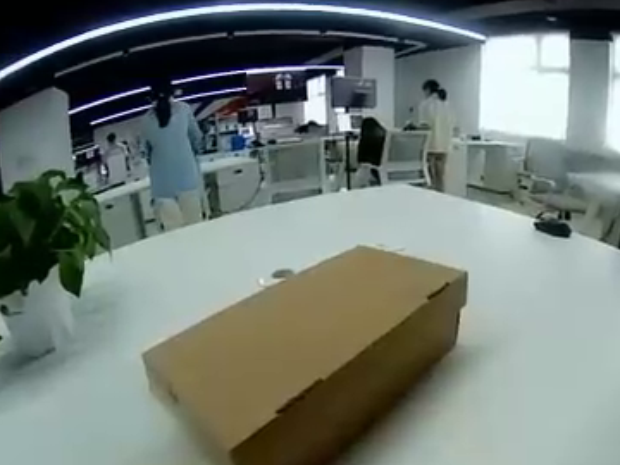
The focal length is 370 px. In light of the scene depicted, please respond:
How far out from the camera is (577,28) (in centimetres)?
333.2

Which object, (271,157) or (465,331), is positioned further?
(271,157)

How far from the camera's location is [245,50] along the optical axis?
569.2cm

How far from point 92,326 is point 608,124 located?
5.027 m

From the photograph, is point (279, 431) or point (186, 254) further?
point (186, 254)

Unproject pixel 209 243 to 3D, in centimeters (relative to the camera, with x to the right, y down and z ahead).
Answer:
(-25.4, 1.9, 89.0)

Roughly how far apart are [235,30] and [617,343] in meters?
5.516

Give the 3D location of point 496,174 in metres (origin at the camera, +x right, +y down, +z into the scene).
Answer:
(2.393, -0.859, 4.318)

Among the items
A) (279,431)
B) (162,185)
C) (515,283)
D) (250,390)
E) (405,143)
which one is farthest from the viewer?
(405,143)

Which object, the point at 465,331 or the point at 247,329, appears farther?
the point at 465,331

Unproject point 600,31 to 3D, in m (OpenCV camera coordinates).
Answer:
(3.347, -2.942, 3.066)

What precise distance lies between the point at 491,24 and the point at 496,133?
1.817 meters

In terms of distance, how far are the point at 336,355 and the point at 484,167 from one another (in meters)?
4.884

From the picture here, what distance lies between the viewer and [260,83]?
3.219 meters

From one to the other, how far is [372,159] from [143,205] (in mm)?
2169

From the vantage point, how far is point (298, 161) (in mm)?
2774

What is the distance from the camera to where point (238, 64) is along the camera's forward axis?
6.069 metres

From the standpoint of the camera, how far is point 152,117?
229.7 centimetres

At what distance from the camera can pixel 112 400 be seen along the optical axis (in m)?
0.365

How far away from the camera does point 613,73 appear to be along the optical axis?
10.000 ft

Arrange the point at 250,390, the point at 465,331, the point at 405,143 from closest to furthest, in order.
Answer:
the point at 250,390 → the point at 465,331 → the point at 405,143

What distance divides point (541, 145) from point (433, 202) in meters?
3.857

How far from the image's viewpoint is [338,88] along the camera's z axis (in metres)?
3.668
